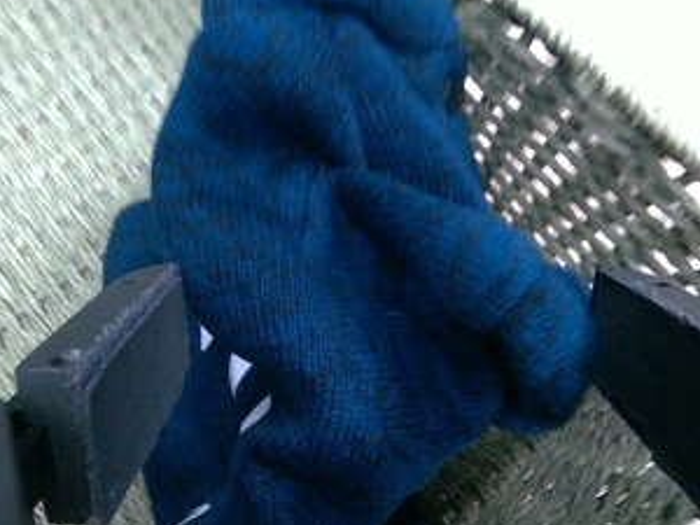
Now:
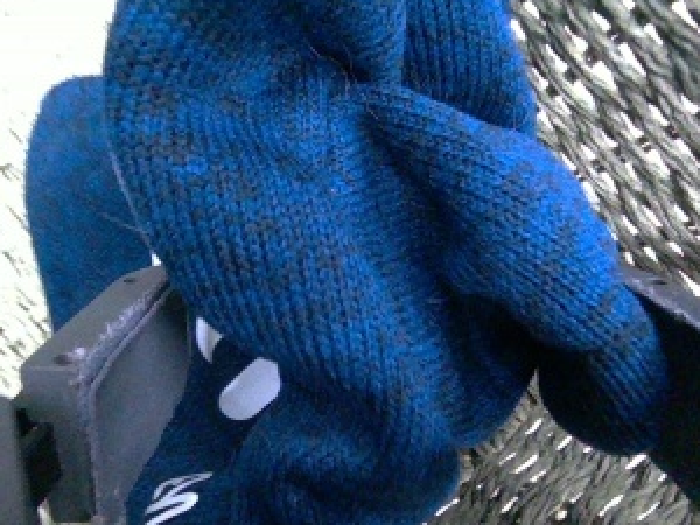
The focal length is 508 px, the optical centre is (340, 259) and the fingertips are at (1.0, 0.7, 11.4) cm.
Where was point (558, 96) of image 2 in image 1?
[521, 191]
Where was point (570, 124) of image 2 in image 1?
[534, 212]
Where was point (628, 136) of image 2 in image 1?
[577, 220]
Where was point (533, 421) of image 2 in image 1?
[529, 467]
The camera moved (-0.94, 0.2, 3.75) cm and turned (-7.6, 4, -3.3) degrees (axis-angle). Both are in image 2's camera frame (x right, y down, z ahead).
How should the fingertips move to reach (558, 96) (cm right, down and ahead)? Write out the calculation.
In image 1: (521, 191)
Lens distortion: small
With the camera's turn undone = (521, 191) rotated by (7.6, -4, 3.3) degrees = (491, 133)
Parallax in x = 491 - 558 = -67 px
Pixels from centre = 491 - 340 = 151 px
Depth = (focal length * move right - pixels from centre * move ahead) / parallax = (508 * (-0.94) - 151 * 3.75) / (-67) = (-477.52 - 566.25) / (-67) = -1043.77 / (-67) = 15.6 cm
Right of the camera = (x - centre x) * depth / focal length = (558 - 340) * 15.6 / 508 = 6.7 cm
Down from the camera = (y - centre y) * depth / focal length = (96 - 259) * 15.6 / 508 = -5.0 cm
Offset = (right, down, depth) - fingertips = (6.7, -5.0, 15.6) - (1.0, 0.7, 11.4) = (5.7, -5.7, 4.2) cm
Between the fingers? no
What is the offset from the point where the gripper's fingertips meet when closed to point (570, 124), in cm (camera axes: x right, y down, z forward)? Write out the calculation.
In image 1: (534, 212)
Lens distortion: small
With the camera's turn undone = (534, 212) rotated by (7.6, -4, 3.3) degrees = (502, 155)
Parallax in x = 502 - 570 = -68 px
Pixels from centre = 502 - 340 = 162 px
Depth = (focal length * move right - pixels from centre * move ahead) / parallax = (508 * (-0.94) - 162 * 3.75) / (-68) = (-477.52 - 607.5) / (-68) = -1085.02 / (-68) = 16.0 cm
Right of the camera = (x - centre x) * depth / focal length = (570 - 340) * 16.0 / 508 = 7.2 cm
Down from the camera = (y - centre y) * depth / focal length = (124 - 259) * 16.0 / 508 = -4.3 cm
Offset = (right, down, depth) - fingertips = (7.2, -4.3, 16.0) - (1.0, 0.7, 11.4) = (6.2, -5.0, 4.6) cm
Between the fingers? no
